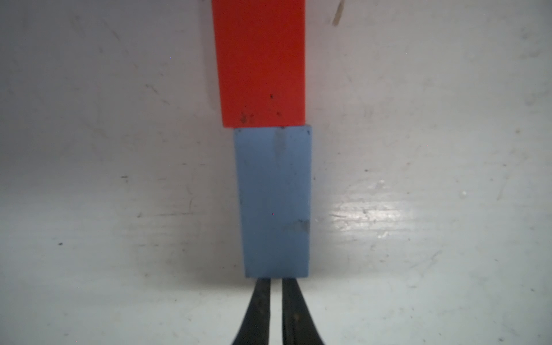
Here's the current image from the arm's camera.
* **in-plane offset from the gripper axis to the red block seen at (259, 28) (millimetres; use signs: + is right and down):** [-5, -98]
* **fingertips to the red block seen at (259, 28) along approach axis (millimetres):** 13
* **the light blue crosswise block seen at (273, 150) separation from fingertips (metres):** 0.06
